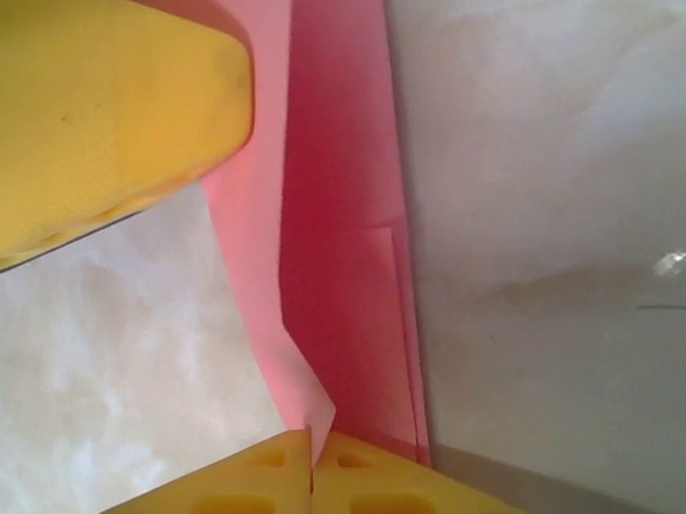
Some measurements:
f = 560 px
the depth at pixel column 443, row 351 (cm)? 8.5 cm
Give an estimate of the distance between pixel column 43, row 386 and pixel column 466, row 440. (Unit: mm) 127 mm
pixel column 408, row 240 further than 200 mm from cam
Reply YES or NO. NO
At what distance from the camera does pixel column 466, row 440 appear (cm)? 8.3 cm
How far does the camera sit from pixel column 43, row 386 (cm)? 15.6 cm
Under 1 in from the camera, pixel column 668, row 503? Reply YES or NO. NO
